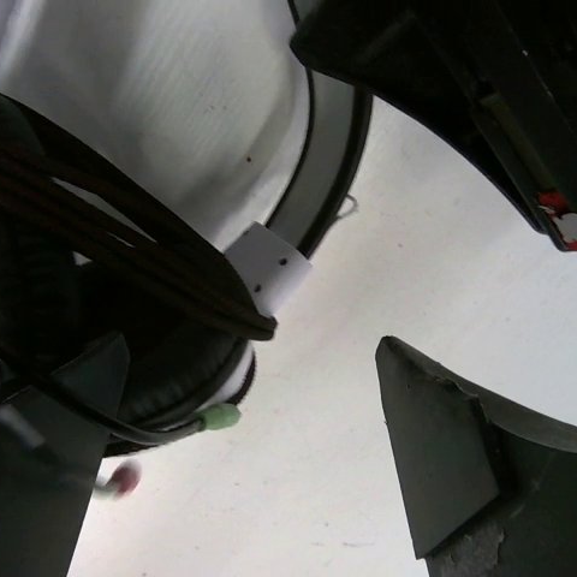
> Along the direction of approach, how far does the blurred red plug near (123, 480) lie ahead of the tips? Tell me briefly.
Looks like 3 cm.
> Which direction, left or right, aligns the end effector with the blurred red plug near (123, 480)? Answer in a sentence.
I'd say left.
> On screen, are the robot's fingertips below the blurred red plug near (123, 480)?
No.
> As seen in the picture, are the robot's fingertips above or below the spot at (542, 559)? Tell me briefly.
The robot's fingertips appear above the spot at (542, 559) in the picture.
